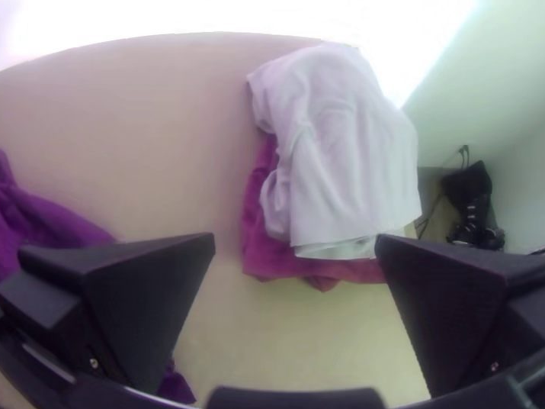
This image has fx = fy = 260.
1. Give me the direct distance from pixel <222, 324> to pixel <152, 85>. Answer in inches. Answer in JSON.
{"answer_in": 13.4}
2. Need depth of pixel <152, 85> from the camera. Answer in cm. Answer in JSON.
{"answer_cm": 33.9}
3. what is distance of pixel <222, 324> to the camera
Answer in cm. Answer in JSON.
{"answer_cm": 24.8}
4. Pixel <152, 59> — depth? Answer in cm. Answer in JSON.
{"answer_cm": 35.7}
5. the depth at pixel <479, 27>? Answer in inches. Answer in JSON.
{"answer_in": 16.4}
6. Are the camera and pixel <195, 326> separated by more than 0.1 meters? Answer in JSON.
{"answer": true}
